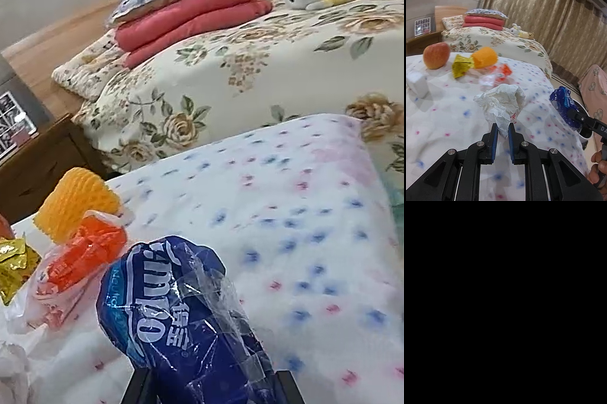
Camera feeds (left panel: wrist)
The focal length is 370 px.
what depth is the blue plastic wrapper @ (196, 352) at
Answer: 10.5 centimetres
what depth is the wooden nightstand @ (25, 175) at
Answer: 127.1 centimetres
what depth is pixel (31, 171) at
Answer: 128.6 centimetres
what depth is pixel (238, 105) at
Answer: 96.0 centimetres
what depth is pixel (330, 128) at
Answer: 31.9 centimetres
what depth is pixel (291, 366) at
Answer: 14.8 centimetres
